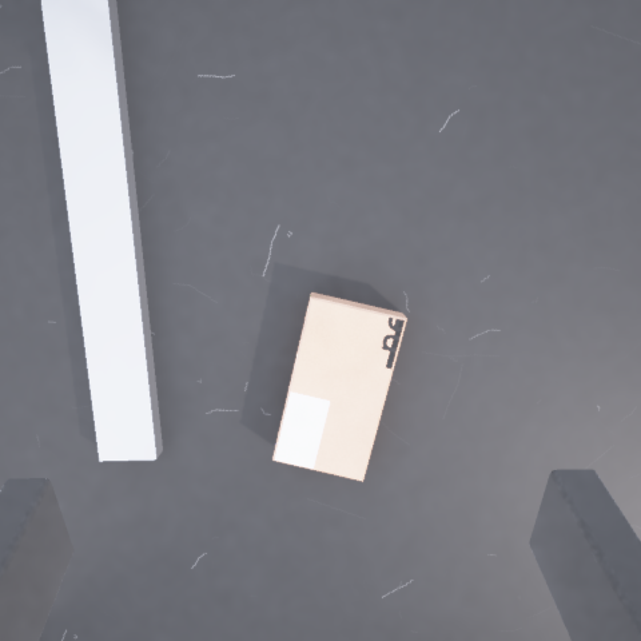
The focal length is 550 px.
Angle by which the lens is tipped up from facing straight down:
11°
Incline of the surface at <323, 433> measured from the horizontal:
0°
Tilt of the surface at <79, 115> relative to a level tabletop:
0°
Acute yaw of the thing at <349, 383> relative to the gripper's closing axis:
76°
